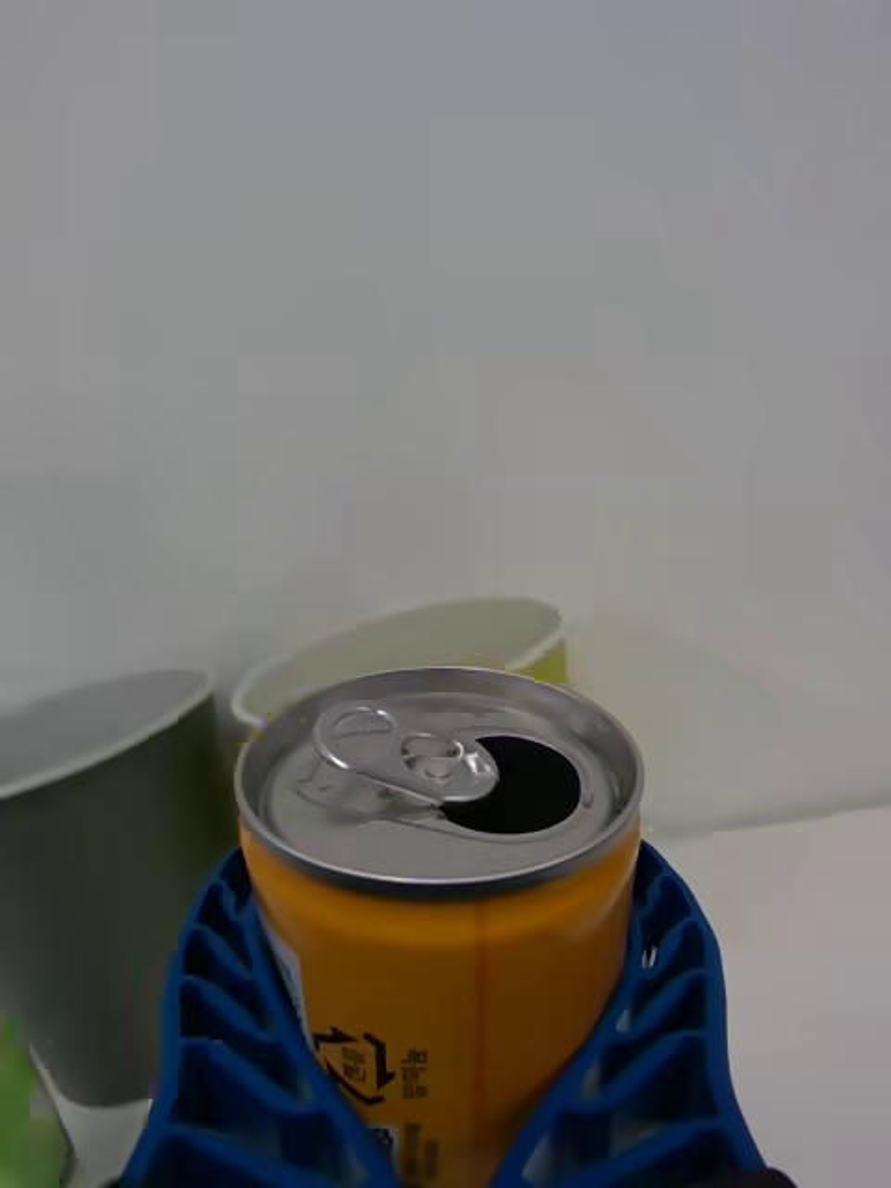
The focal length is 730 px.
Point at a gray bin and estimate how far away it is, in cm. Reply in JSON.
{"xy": [95, 873], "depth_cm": 40.3}
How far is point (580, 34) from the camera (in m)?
0.433
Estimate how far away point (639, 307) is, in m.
0.468
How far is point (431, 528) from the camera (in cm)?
51.7
